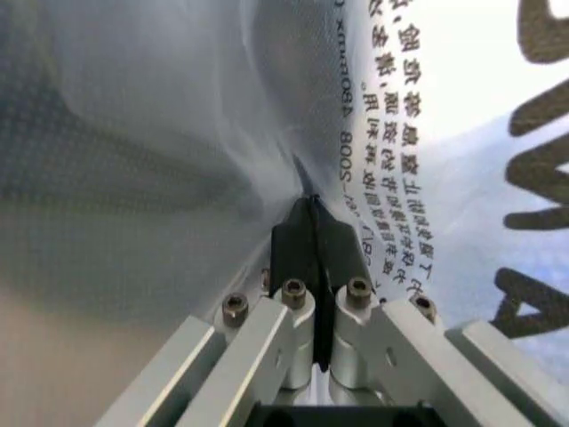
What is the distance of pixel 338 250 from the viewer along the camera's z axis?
0.111 meters

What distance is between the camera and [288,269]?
0.338ft
